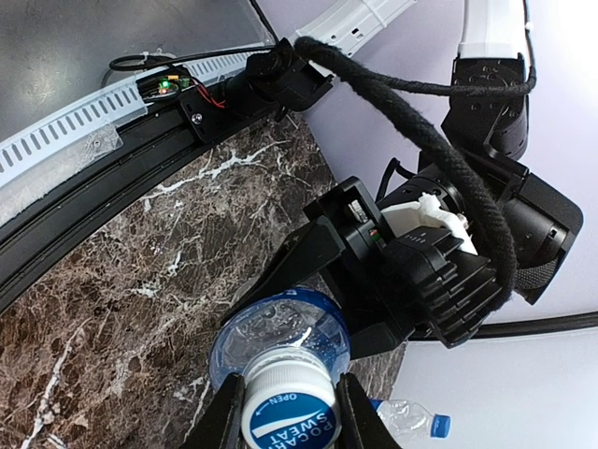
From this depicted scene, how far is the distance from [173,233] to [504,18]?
0.387 metres

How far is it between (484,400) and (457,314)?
2.457 feet

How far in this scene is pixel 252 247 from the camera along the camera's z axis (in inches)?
17.26

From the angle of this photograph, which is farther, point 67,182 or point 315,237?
point 67,182

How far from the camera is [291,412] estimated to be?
0.244ft

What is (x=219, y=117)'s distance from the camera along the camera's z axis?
0.414m

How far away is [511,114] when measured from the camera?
165 mm

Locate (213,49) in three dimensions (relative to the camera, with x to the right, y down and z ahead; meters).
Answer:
(-0.118, -0.271, 0.433)

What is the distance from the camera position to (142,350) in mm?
291

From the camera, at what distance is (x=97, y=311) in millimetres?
264

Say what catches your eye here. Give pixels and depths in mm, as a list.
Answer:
- dark blue cap (440,427): 305 mm

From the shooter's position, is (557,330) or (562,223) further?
(557,330)

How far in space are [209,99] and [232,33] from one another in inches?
6.73

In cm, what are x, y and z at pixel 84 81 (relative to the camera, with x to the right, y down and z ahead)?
(-22.3, -15.6, 27.5)

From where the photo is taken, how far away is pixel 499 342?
26.94 inches

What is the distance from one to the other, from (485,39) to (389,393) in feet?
2.519

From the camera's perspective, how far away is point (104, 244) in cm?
28.1
